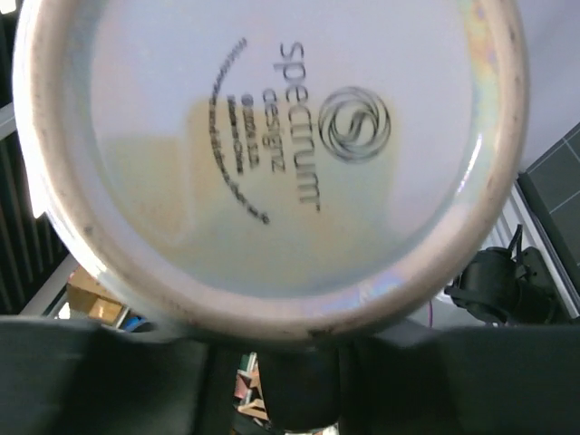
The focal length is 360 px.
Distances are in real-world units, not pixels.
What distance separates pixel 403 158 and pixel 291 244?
0.088 feet

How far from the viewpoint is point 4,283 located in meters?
2.795

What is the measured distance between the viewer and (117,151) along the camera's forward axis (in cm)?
6.4

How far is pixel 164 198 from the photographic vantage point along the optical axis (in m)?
0.065

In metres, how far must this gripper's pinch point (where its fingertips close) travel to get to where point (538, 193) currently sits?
0.599

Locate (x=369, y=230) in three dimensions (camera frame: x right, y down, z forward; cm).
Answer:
(1.4, 0.2, 6.6)

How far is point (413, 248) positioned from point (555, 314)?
529 millimetres

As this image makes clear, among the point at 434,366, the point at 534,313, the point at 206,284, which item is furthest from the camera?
the point at 534,313

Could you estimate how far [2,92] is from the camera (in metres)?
2.038

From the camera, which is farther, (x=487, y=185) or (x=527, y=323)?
(x=527, y=323)

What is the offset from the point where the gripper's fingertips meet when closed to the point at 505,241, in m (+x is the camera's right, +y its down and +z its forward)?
(0.365, 0.023, 0.447)

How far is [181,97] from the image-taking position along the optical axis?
0.065 meters

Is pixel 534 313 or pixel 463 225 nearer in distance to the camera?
pixel 463 225

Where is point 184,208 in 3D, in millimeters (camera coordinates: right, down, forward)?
(-19, -2, 64)

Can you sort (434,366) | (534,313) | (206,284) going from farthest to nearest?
(534,313) → (206,284) → (434,366)

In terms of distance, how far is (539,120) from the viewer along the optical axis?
62.0 centimetres

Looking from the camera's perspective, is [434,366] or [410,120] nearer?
[434,366]

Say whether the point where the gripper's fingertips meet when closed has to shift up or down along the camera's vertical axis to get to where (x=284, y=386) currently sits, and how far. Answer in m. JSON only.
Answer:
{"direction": "down", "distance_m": 0.022}

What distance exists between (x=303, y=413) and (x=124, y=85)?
0.082 meters

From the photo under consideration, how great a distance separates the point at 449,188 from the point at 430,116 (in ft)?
0.047

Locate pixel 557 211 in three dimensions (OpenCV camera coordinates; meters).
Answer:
(0.405, -0.009, 0.533)

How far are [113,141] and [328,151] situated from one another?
0.040m

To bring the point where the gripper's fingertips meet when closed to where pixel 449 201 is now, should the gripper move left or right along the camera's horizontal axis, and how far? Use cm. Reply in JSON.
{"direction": "right", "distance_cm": 3.3}

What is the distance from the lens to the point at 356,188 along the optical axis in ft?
0.220

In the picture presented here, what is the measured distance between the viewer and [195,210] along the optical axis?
0.212 ft

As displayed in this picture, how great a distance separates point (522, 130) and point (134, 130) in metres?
0.073

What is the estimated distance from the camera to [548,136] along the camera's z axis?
24.38 inches
